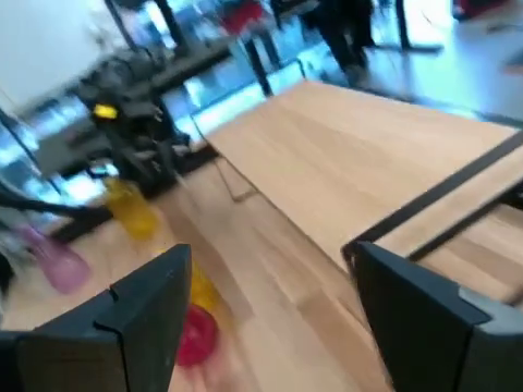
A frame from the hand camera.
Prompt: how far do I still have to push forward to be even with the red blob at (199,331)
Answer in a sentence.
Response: To be level with the red blob at (199,331), the gripper must still advance 221 millimeters.

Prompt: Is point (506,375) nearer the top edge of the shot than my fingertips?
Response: No.

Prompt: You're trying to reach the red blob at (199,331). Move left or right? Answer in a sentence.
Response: To bring the tool in line with the red blob at (199,331), nudge it left.

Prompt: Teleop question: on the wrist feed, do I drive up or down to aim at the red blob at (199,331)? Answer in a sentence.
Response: Aiming the end effector at the red blob at (199,331) requires, in the camera image, a move down.

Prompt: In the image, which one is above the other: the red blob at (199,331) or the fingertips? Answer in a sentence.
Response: The fingertips appear above the red blob at (199,331) in the image.

